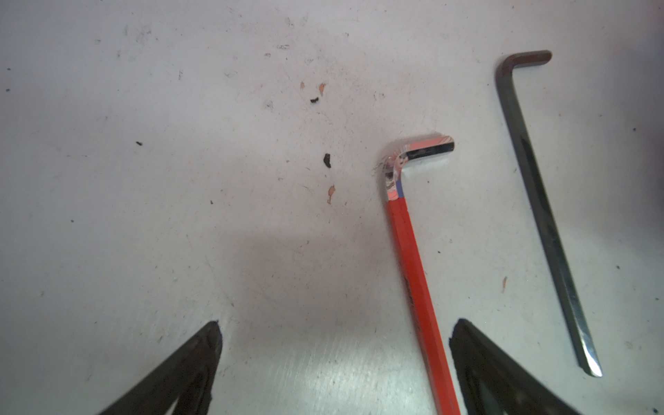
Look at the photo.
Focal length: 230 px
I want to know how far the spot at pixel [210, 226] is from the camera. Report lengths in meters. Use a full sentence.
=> The z-distance from the camera to the spot at pixel [210, 226] is 0.129 meters.
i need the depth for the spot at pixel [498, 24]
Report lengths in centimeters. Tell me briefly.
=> The spot at pixel [498, 24] sits 17.4 centimeters from the camera.
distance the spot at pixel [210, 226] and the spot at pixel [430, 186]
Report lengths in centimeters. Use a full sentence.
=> A straight line from the spot at pixel [210, 226] to the spot at pixel [430, 186] would be 13.4 centimeters long.
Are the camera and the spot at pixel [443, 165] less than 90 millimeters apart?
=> no
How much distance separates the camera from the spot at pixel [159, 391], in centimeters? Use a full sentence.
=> The spot at pixel [159, 391] appears at a camera distance of 6.7 centimeters.
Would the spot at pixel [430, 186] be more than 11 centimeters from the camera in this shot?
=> yes
